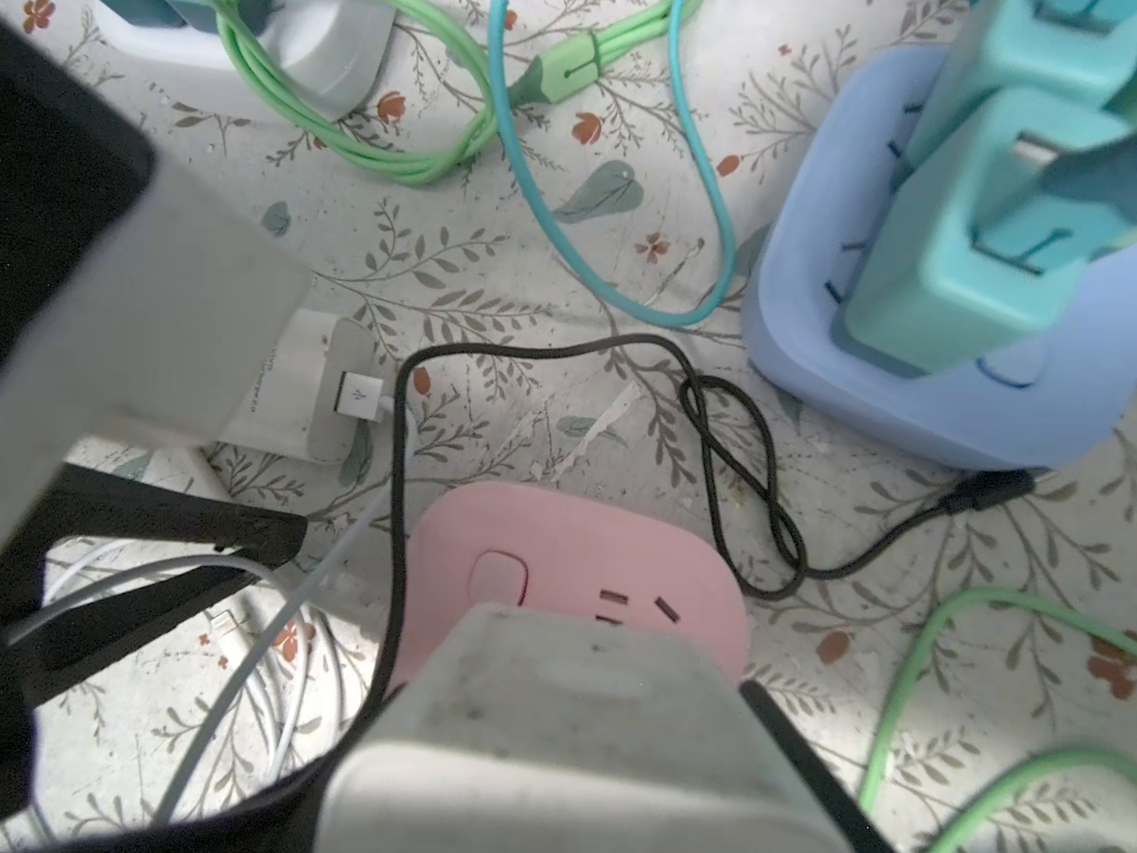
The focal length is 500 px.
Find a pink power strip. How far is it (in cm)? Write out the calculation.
Location: (518, 544)
Edges: (408, 585), (733, 578)
Apparent size = sqrt((733 - 408)^2 + (585 - 578)^2) = 325 px
Real size ≈ 8.9 cm
Depth = focal length * real size / apparent size = 500 * 8.9 / 325 = 13.7 cm
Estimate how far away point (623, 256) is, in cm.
17.7
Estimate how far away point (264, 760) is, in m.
0.170
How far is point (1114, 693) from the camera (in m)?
0.145
